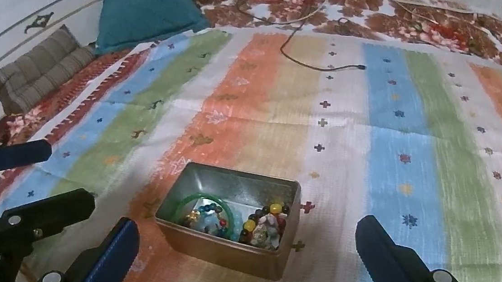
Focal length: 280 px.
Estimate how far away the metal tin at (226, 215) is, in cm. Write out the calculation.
Actual size ≈ 10.9 cm
Edge pixels: (215, 263), (238, 171)
Apparent size = √((238 - 215)² + (263 - 171)²) = 95 px
Distance from the camera = focal length × actual size / apparent size = 280 × 10.9 / 95 = 32.1 cm
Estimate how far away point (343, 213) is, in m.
0.331
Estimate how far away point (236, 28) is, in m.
0.836
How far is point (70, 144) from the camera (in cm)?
48.9
